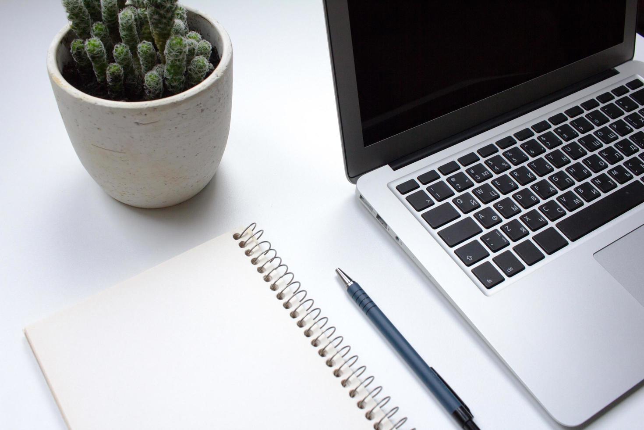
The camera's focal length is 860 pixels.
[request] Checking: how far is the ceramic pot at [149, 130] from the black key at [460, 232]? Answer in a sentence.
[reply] The actual distance between the ceramic pot at [149, 130] and the black key at [460, 232] is close to 190 millimetres.
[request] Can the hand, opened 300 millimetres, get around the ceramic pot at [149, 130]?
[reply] yes
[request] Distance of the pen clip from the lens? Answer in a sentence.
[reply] Measured from the camera, the pen clip is 474 millimetres away.
